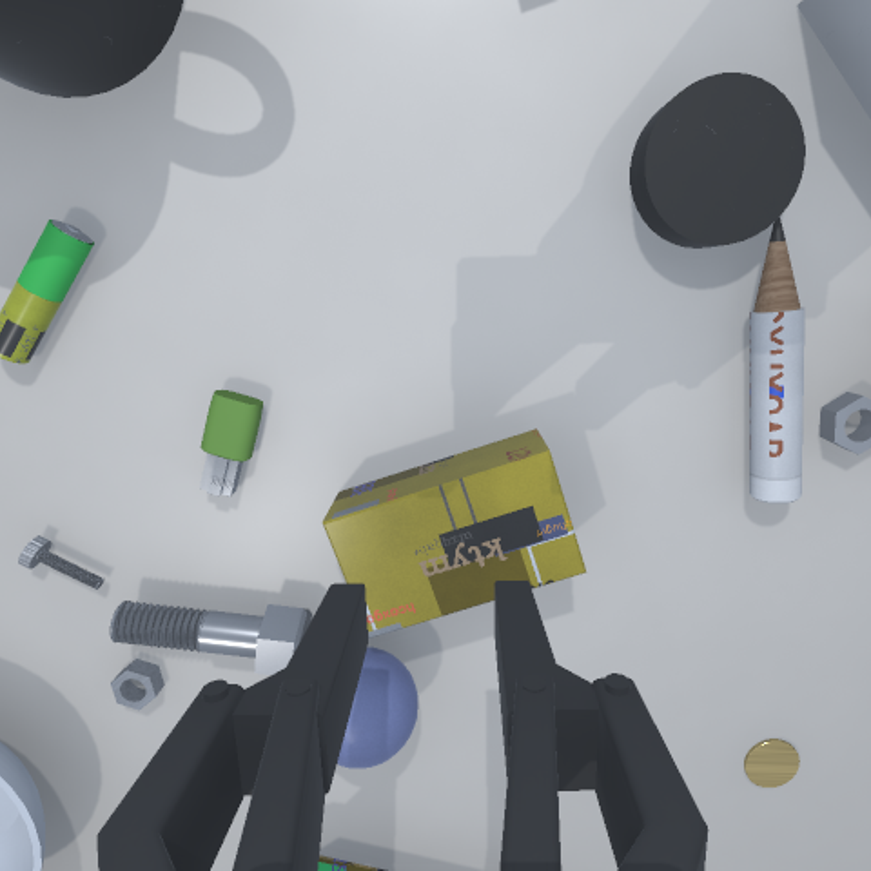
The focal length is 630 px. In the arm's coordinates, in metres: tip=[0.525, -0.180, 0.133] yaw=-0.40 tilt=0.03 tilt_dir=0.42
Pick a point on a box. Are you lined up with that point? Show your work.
Box: at (454, 532)
Going straight down, the gripper lands at: (435, 533)
Gap right in the picture: about 0.006 m
Gap up in the picture: about 0.000 m
Picture right, in the arm's axes = (cos(yaw), sin(yaw)) = (cos(-0.40), sin(-0.40)) = (0.921, -0.389)
Picture up, in the arm's axes = (-sin(yaw), cos(yaw)) = (0.389, 0.921)
Move = gap right * picture right + gap up * picture up = 0.006 * (0.921, -0.389) + 0.000 * (0.389, 0.921) = (0.006, -0.002) m
Target = tip + move = (0.525, -0.180) + (0.006, -0.002) = (0.531, -0.182) m
Distance to move = sqrt(0.006^2 + (-0.002)^2) = 0.006 m
Lined up (within 0.02 m)? 0.006 < 0.02, so yes
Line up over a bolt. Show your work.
Bolt: at (215, 632)
Going straight down, the gripper lands at: (435, 533)
Gap right in the picture: about -0.083 m
Gap up in the picture: about -0.044 m
Picture right, in the arm's axes = (cos(yaw), sin(yaw)) = (cos(-0.40), sin(-0.40)) = (0.921, -0.389)
Picture up, in the arm's axes = (-sin(yaw), cos(yaw)) = (0.389, 0.921)
Move = gap right * picture right + gap up * picture up = -0.083 * (0.921, -0.389) + (-0.044) * (0.389, 0.921) = (-0.094, -0.008) m
Target = tip + move = (0.525, -0.180) + (-0.094, -0.008) = (0.431, -0.188) m
Distance to move = sqrt((-0.094)^2 + (-0.008)^2) = 0.094 m
Already lined up (within 0.02 m)? 0.094 >= 0.02, so no
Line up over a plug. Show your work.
Plug: at (229, 440)
Going straight down, the gripper lands at: (435, 533)
Gap right in the picture: about -0.074 m
Gap up in the picture: about 0.028 m
Picture right, in the arm's axes = (cos(yaw), sin(yaw)) = (cos(-0.40), sin(-0.40)) = (0.921, -0.389)
Picture up, in the arm's axes = (-sin(yaw), cos(yaw)) = (0.389, 0.921)
Move = gap right * picture right + gap up * picture up = -0.074 * (0.921, -0.389) + 0.028 * (0.389, 0.921) = (-0.057, 0.055) m
Target = tip + move = (0.525, -0.180) + (-0.057, 0.055) = (0.468, -0.125) m
Distance to move = sqrt((-0.057)^2 + 0.055^2) = 0.079 m
Already lined up (within 0.02 m)? 0.079 >= 0.02, so no
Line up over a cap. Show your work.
Cap: at (717, 162)
Going straight down, the gripper lands at: (435, 533)
Gap right in the picture: about 0.093 m
Gap up in the picture: about 0.119 m
Picture right, in the arm's axes = (cos(yaw), sin(yaw)) = (cos(-0.40), sin(-0.40)) = (0.921, -0.389)
Picture up, in the arm's axes = (-sin(yaw), cos(yaw)) = (0.389, 0.921)
Move = gap right * picture right + gap up * picture up = 0.093 * (0.921, -0.389) + 0.119 * (0.389, 0.921) = (0.132, 0.073) m
Target = tip + move = (0.525, -0.180) + (0.132, 0.073) = (0.657, -0.107) m
Distance to move = sqrt(0.132^2 + 0.073^2) = 0.151 m
Already lined up (within 0.02 m)? 0.151 >= 0.02, so no
